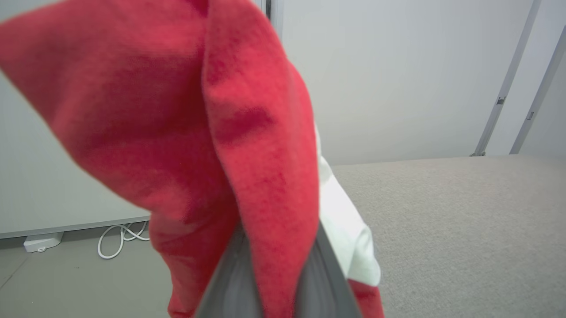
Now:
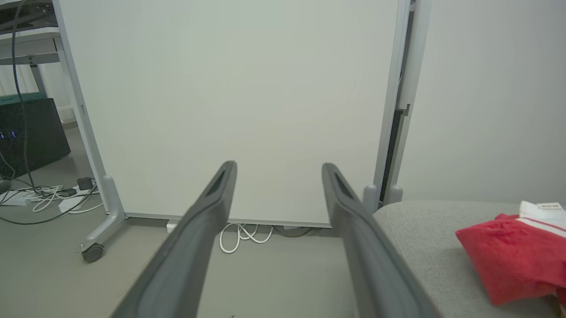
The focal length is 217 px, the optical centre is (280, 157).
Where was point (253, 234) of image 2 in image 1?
[139, 232]
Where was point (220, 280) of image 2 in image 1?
[99, 289]
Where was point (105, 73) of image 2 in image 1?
out of view
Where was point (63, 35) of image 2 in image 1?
out of view
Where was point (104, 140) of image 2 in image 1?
out of view
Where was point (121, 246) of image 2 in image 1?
out of view
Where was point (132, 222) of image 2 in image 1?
out of view
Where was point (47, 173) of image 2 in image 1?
out of view
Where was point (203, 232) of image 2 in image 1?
on the gripper
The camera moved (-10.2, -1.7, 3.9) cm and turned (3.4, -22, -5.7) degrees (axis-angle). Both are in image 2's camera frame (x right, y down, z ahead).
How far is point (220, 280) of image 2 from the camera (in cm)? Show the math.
Match in image 1: (99, 289)
Lens distortion: too large to triangulate
Estimated depth ~ 66.0 cm
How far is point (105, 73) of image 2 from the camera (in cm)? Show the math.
Match in image 1: out of view, so can't triangulate
Estimated depth ~ 65.5 cm
